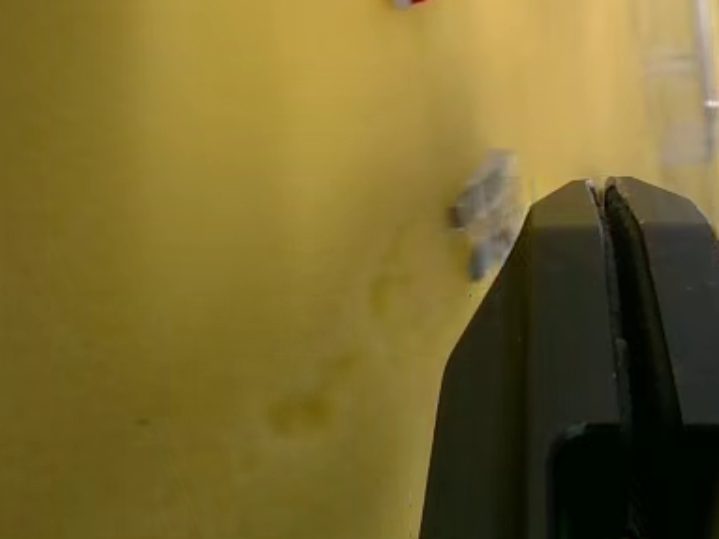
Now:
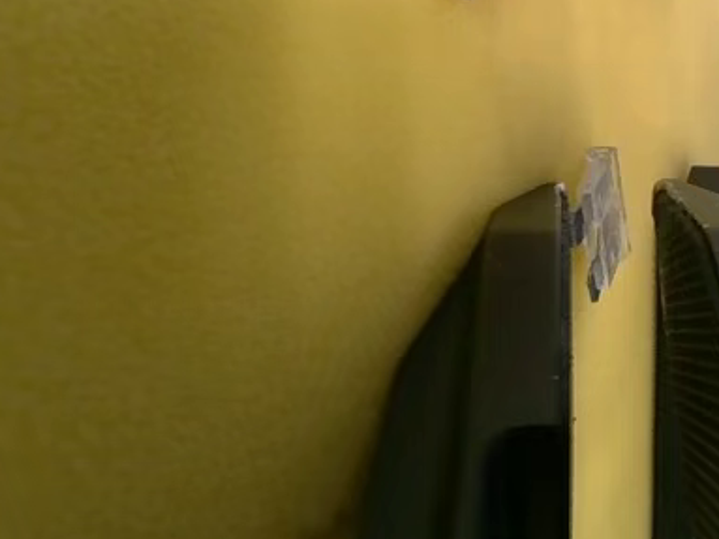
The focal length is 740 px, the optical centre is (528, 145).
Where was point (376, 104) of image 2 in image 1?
[330, 77]
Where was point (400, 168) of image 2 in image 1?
[347, 129]
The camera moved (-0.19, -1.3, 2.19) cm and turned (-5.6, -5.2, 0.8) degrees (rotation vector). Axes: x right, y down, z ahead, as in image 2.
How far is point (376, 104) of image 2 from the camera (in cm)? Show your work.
In image 1: (330, 77)
Lens distortion: small
Without the rotation = (330, 77) rotated by (5.6, 5.2, -0.8) degrees = (397, 8)
Parallax in y = 8 - 104 = -96 px
Pixels from centre = 8 - 145 = -137 px
Depth = (focal length * move down - pixels from centre * move ahead) / parallax = (740 * (-1.3) - (-137) * 2.19) / (-96) = (-962 - (-300.03)) / (-96) = -661.97 / (-96) = 6.9 cm
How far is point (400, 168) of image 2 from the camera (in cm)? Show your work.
In image 1: (347, 129)
Lens distortion: small
Without the rotation = (347, 129) rotated by (5.6, 5.2, -0.8) degrees = (415, 59)
Parallax in y = 59 - 168 = -109 px
Pixels from centre = 59 - 145 = -86 px
Depth = (focal length * move down - pixels from centre * move ahead) / parallax = (740 * (-1.3) - (-86) * 2.19) / (-109) = (-962 - (-188.34)) / (-109) = -773.66 / (-109) = 7.1 cm
